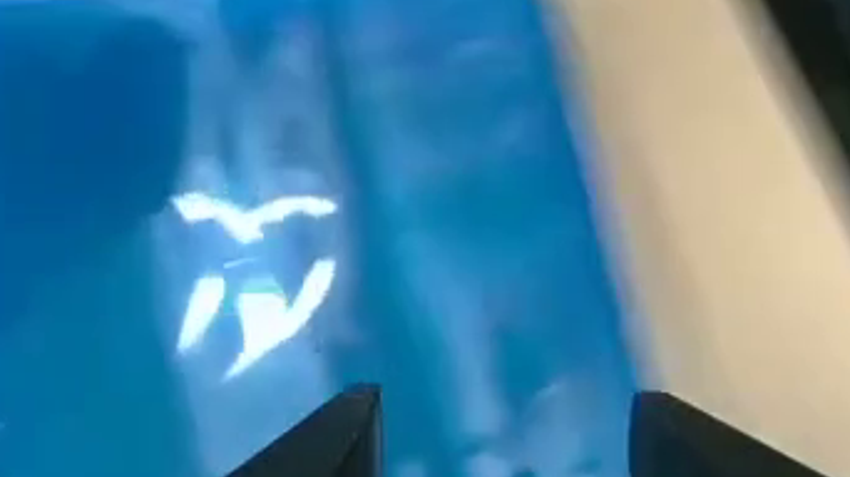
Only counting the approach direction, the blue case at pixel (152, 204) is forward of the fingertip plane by 70 mm.
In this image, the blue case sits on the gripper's left.
